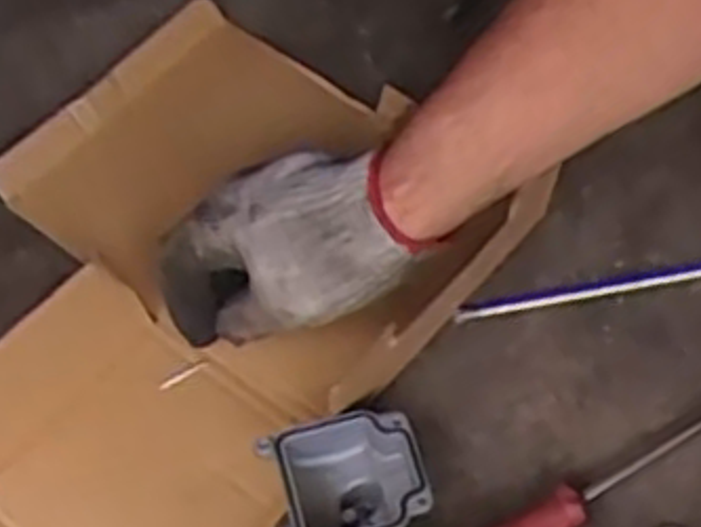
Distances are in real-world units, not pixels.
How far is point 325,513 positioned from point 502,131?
19.1 cm

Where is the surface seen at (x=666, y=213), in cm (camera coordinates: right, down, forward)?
(17.3, -2.8, 64.0)

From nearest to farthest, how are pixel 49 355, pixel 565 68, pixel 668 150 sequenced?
pixel 565 68, pixel 49 355, pixel 668 150

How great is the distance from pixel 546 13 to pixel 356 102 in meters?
0.262

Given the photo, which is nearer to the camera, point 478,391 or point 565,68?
point 565,68

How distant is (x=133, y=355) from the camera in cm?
61.9

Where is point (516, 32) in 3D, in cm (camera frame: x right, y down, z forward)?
(6.6, -9.1, 47.6)

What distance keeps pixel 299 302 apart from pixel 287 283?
0.39 inches

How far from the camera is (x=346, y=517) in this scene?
1.783 ft

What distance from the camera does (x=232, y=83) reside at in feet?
2.432

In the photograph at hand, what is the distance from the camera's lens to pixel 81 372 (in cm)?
60.2

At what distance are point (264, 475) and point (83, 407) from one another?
0.097 m

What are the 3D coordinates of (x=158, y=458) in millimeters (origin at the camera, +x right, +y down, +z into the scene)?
(-92, 96, 605)

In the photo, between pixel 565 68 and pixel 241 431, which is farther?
pixel 241 431

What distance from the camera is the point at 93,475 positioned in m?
0.596

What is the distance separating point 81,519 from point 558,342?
244 millimetres

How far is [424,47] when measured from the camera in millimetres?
763

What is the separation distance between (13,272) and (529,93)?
0.334 m

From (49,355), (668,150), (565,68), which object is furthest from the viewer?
(668,150)

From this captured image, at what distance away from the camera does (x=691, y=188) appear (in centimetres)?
64.7

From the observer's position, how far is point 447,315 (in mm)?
618

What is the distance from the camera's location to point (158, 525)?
1.910 feet
